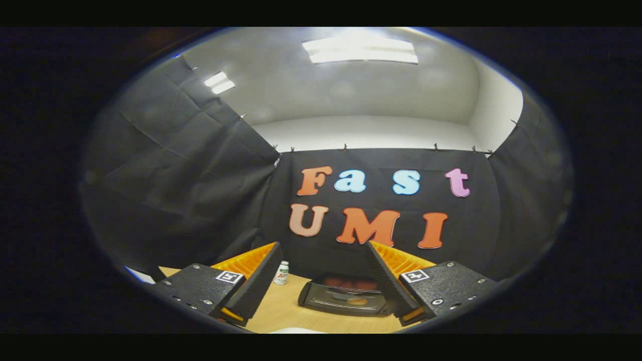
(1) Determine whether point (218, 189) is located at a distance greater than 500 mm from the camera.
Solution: yes
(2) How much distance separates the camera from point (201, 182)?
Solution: around 783 mm
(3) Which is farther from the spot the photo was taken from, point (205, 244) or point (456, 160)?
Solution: point (456, 160)
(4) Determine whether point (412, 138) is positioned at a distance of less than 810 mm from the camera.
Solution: no
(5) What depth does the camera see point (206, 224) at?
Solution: around 801 mm
